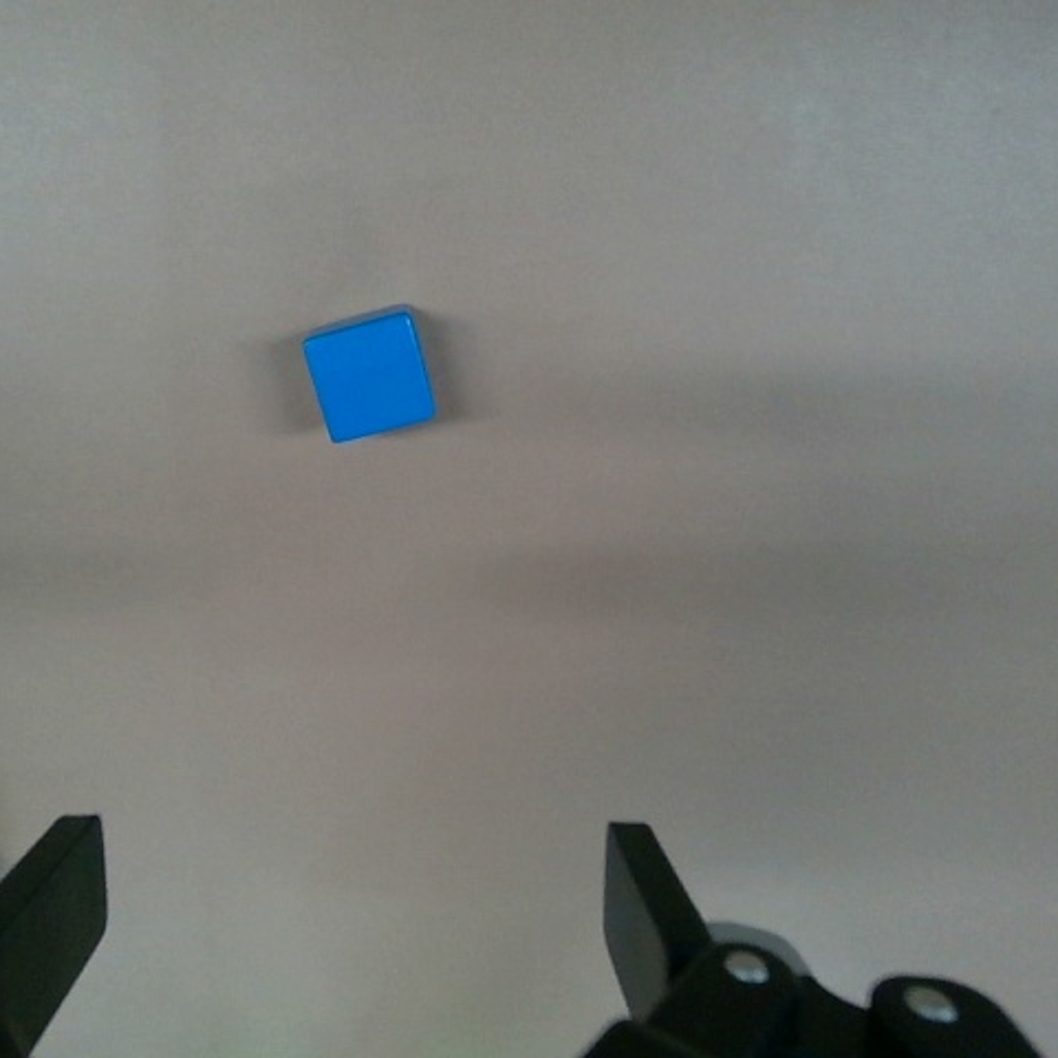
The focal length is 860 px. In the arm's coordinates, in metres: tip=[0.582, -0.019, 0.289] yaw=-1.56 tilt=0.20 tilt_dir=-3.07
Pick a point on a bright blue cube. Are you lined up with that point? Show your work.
Bright blue cube: at (371, 373)
Going straight down, the gripper lands at: (385, 469)
Gap right in the image ≈ -0.004 m
Gap up in the image ≈ 0.057 m
Image right, in the arm's axes = (cos(yaw), sin(yaw)) = (cos(-1.56), sin(-1.56)) = (0.011, -1.000)
Image up, in the arm's axes = (-sin(yaw), cos(yaw)) = (1.000, 0.011)
Move = gap right × image right + gap up × image up = -0.004 × (0.011, -1.000) + 0.057 × (1.000, 0.011) = (0.057, 0.005) m
New position = tip + move = (0.582, -0.019) + (0.057, 0.005) = (0.639, -0.014) m
Length of the move = √(0.057² + 0.005²) = 0.057 m
Lined up (within 0.02 m)? 0.057 ≥ 0.02, so no
